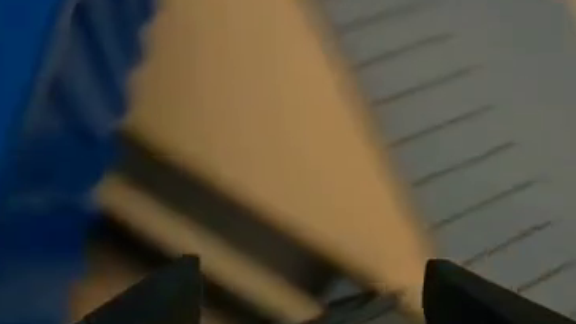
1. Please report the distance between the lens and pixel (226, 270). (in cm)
28.9 cm
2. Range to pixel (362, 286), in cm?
30.7 cm
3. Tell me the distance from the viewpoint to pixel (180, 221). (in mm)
290 mm
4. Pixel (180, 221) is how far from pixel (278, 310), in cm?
7.6 cm
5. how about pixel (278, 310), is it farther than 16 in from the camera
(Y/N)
N
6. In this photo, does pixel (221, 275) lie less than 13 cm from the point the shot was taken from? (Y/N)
N
